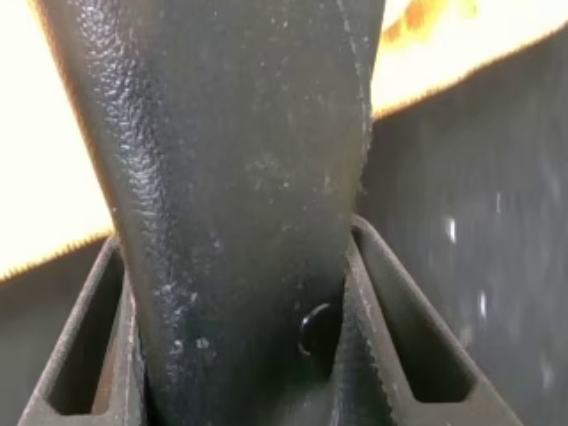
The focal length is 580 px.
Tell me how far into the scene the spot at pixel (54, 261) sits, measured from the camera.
Roughly 24.9 cm from the viewpoint.
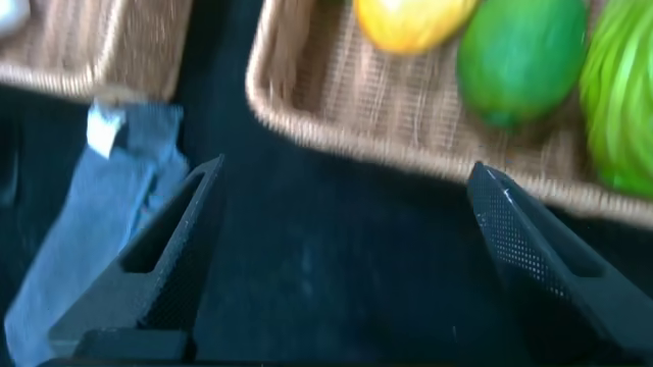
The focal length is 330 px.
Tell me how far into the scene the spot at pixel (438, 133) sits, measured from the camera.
Roughly 22.7 cm from the viewpoint.
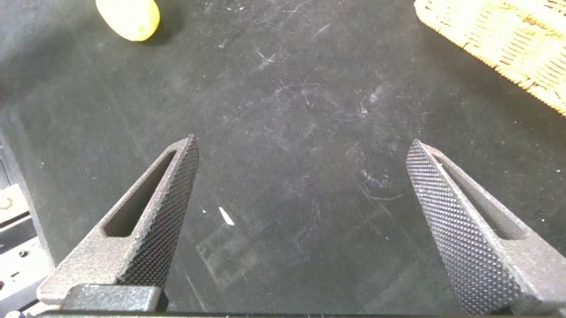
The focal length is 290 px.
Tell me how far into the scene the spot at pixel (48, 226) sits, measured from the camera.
Roughly 33.6 cm from the viewpoint.
